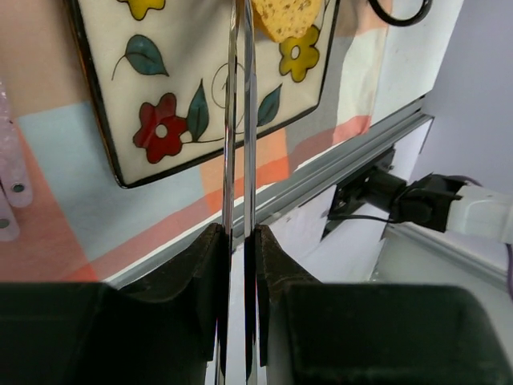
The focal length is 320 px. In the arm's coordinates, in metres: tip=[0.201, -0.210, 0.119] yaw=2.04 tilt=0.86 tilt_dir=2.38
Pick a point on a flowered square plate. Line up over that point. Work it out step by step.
Flowered square plate: pixel (154, 55)
Spot straight below the gripper: (140, 167)
Offset right in the image ≈ 0.024 m
Offset up in the image ≈ 0.062 m
Image right, in the arm's axes = (cos(yaw), sin(yaw)) = (cos(2.04), sin(2.04)) = (-0.452, 0.892)
Image up, in the arm's axes = (-sin(yaw), cos(yaw)) = (-0.892, -0.452)
Move = offset right × image right + offset up × image up = 0.024 × (-0.452, 0.892) + 0.062 × (-0.892, -0.452) = (-0.066, -0.007) m
Goal = tip + move = (0.201, -0.210) + (-0.066, -0.007) = (0.135, -0.217) m
Distance to move = √((-0.066)² + (-0.007)²) = 0.066 m
Lined up before moving (within 0.02 m)? 0.066 ≥ 0.02, so no
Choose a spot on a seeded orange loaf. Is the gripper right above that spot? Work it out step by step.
Seeded orange loaf: pixel (284, 19)
Spot straight below the gripper: (140, 167)
Offset right in the image ≈ 0.110 m
Offset up in the image ≈ 0.074 m
Image right, in the arm's axes = (cos(yaw), sin(yaw)) = (cos(2.04), sin(2.04)) = (-0.452, 0.892)
Image up, in the arm's axes = (-sin(yaw), cos(yaw)) = (-0.892, -0.452)
Move = offset right × image right + offset up × image up = 0.110 × (-0.452, 0.892) + 0.074 × (-0.892, -0.452) = (-0.116, 0.065) m
Goal = tip + move = (0.201, -0.210) + (-0.116, 0.065) = (0.085, -0.145) m
Distance to move = √((-0.116)² + 0.065²) = 0.133 m
Lined up (within 0.02 m)? 0.133 ≥ 0.02, so no
